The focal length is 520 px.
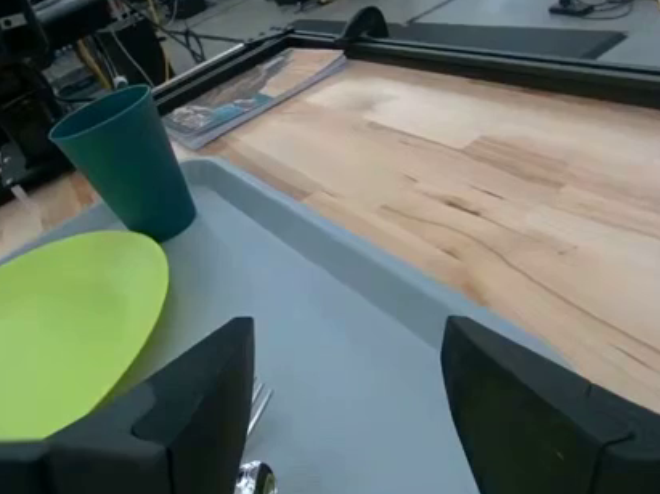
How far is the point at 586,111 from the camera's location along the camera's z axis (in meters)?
0.384

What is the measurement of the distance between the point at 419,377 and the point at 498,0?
3.511 metres

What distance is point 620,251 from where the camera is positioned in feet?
0.898

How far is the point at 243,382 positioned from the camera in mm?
90

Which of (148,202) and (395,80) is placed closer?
(148,202)

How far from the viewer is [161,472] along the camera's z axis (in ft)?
0.177

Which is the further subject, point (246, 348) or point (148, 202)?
point (148, 202)

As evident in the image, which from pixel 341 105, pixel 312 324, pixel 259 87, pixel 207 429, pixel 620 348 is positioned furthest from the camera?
pixel 259 87

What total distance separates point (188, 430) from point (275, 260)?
0.287 m

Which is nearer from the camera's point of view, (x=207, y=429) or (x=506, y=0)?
(x=207, y=429)

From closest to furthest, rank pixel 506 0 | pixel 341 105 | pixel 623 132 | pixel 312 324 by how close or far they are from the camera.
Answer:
pixel 312 324
pixel 623 132
pixel 341 105
pixel 506 0

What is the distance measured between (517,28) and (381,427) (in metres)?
3.044

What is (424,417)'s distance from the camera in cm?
22.9

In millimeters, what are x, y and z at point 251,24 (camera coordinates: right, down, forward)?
(-623, -1740, 4045)

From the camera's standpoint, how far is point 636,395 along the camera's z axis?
21.3cm

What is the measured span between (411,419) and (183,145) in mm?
420

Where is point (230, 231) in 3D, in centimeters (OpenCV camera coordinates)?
(-7.6, -1.2, 39.3)

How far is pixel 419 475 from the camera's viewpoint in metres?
0.210

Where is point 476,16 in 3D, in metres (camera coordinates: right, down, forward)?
(0.853, -1.358, 3.132)

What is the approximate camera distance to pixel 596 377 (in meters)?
0.224

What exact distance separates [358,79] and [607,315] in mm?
392

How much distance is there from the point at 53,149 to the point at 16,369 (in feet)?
1.252

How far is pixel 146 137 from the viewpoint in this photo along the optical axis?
1.184 ft
